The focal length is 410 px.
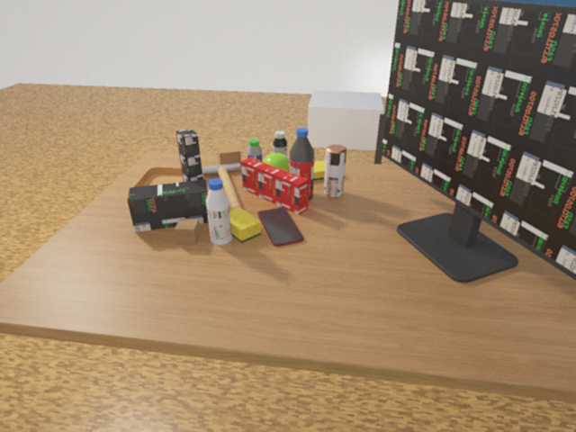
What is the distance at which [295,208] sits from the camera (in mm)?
1009

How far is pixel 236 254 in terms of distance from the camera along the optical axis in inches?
34.47

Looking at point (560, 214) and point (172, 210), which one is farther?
point (172, 210)

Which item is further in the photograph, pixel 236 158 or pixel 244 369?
pixel 244 369

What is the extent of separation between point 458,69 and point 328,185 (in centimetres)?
41.3

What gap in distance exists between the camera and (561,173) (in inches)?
25.00

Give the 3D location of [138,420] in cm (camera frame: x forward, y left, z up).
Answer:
(154.1, 56.6, -77.4)

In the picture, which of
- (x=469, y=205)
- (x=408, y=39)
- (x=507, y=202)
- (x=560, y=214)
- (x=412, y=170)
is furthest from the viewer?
(x=412, y=170)

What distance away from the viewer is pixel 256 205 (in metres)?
1.052

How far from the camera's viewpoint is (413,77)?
0.902 metres

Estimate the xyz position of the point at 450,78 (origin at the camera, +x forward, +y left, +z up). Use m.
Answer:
(0.804, -0.320, 0.271)

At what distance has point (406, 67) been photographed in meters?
0.918

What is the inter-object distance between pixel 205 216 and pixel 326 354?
1.528 ft

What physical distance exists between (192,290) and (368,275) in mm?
346

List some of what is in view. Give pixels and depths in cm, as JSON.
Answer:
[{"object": "block", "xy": [187, 231], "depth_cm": 88.5}, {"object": "monitor", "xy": [486, 129], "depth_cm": 74.9}, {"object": "box", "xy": [189, 155], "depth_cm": 96.0}]

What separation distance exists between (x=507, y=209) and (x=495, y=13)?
337 mm

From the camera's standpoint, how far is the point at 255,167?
1.052 meters

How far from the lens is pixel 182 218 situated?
958 mm
